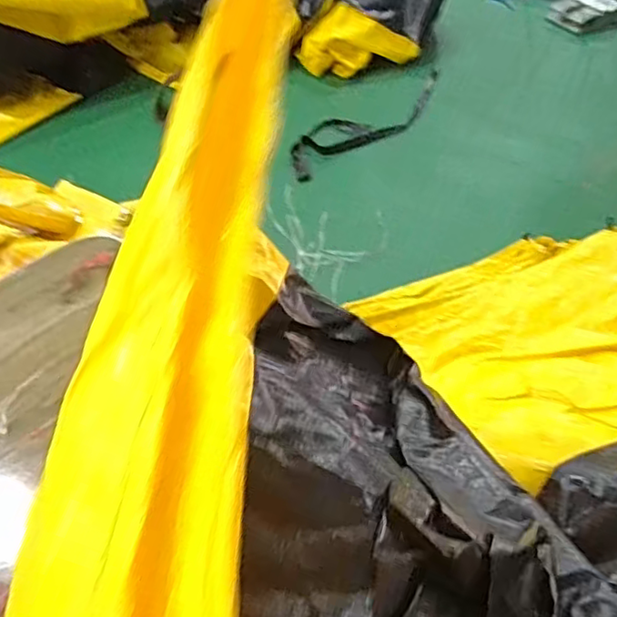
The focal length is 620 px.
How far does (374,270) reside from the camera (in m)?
1.455

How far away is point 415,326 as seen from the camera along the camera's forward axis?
1125 mm

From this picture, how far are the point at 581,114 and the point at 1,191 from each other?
163.8 cm

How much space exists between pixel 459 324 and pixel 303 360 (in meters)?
0.473

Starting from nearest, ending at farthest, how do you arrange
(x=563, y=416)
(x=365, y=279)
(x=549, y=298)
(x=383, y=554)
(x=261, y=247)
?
(x=383, y=554)
(x=261, y=247)
(x=563, y=416)
(x=549, y=298)
(x=365, y=279)

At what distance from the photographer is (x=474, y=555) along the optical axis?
0.442 metres

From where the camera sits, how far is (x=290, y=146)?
1.804 m

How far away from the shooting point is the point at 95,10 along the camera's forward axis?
78.42 inches

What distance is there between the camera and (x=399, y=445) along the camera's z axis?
662 mm

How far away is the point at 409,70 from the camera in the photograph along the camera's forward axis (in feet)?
6.991

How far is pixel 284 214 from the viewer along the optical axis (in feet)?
5.179

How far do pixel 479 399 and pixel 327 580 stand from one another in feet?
1.682

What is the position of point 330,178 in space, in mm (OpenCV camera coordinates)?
(61, -357, 1708)

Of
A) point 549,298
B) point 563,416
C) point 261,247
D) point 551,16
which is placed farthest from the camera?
point 551,16

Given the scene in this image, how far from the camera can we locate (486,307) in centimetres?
115.5

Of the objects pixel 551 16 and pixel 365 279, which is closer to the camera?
pixel 365 279

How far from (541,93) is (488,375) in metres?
1.381

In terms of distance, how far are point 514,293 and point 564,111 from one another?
3.406 ft

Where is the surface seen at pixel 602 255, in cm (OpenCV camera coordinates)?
(54.7, -9.9, 115.1)

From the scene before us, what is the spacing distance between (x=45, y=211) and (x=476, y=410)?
0.939 meters

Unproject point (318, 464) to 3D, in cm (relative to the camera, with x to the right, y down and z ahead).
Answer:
(0.8, 13.3, 52.7)

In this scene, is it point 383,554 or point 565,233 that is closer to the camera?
point 383,554

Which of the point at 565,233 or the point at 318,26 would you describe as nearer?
the point at 565,233
